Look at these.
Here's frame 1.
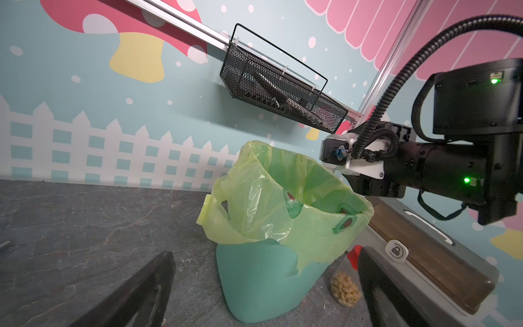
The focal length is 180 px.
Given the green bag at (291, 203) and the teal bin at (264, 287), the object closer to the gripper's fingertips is the green bag.
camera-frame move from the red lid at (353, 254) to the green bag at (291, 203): 18.1 cm to the left, 16.6 cm up and 21.5 cm back
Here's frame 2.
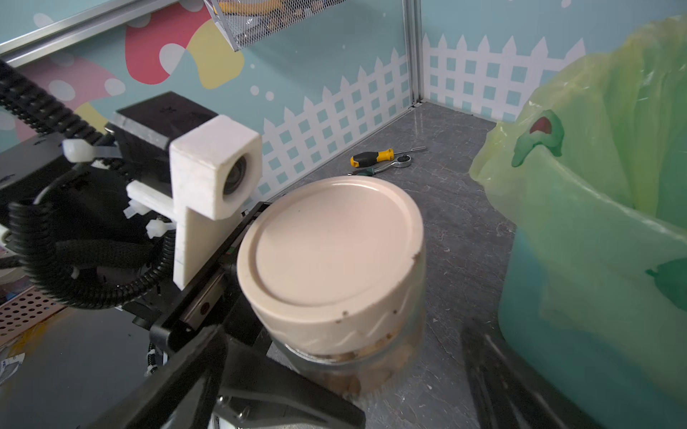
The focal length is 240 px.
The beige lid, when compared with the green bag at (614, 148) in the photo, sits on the left.
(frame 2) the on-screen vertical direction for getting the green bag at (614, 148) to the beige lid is down
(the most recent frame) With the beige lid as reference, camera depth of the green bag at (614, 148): farther.
